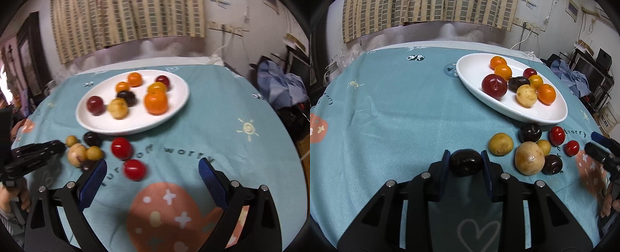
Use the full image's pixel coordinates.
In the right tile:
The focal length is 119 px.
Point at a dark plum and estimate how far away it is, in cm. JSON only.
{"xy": [466, 164], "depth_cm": 10.1}
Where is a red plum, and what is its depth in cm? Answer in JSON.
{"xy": [494, 85], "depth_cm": 16.8}
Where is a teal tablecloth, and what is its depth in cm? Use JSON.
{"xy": [397, 108], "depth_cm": 15.9}
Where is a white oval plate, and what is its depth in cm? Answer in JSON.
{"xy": [470, 64], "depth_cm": 25.1}
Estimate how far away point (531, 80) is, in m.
0.233
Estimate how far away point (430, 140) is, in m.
0.136
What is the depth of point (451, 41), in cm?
45.1
